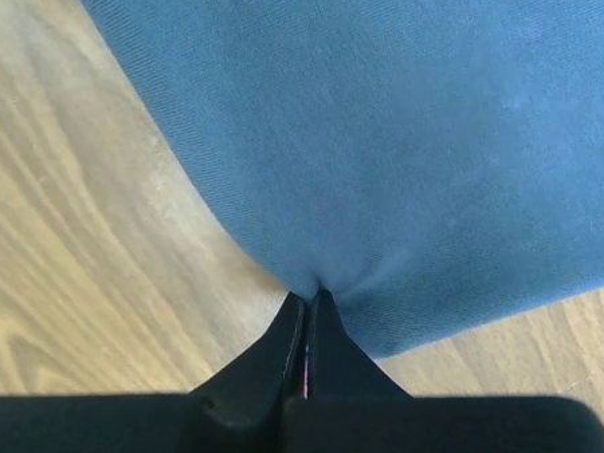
How far off is the spot at [120, 272] from whoever took this picture?
154 mm
How far is the spot at [78, 347] to the spot at [310, 130]?
99 mm
Let me know the depth of the spot at [321, 200].
139 mm
Tell me the distance from the viewpoint to the spot at [78, 347].
166 mm
In this picture, how far from the camera is the spot at [310, 130]?
132 mm
how far away is the spot at [411, 38] from the camera in this shot
122 mm
What is the depth value of the spot at [485, 193]?
135 mm
